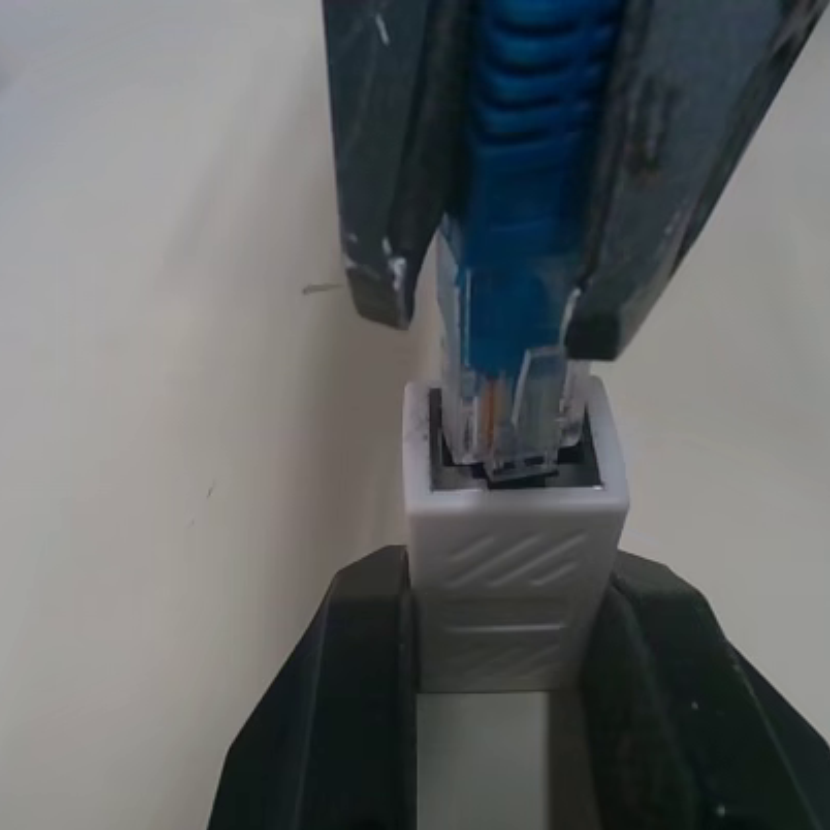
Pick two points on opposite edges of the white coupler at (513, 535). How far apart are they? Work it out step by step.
Real size ≈ 1.9 cm
Edge pixels: (409, 538), (619, 533)
Size in pixels = √((619 - 409)² + (538 - 533)²) = 210 px
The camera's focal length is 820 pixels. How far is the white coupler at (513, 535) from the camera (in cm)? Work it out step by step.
Depth = focal length · real size / size in pixels = 820 · 1.9 / 210 = 7.4 cm
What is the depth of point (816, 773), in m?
0.061
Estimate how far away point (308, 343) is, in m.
0.144
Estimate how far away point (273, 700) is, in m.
0.068
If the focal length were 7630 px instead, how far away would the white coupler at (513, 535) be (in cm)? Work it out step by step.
Depth = focal length · real size / size in pixels = 7630 · 1.9 / 210 = 69.0 cm
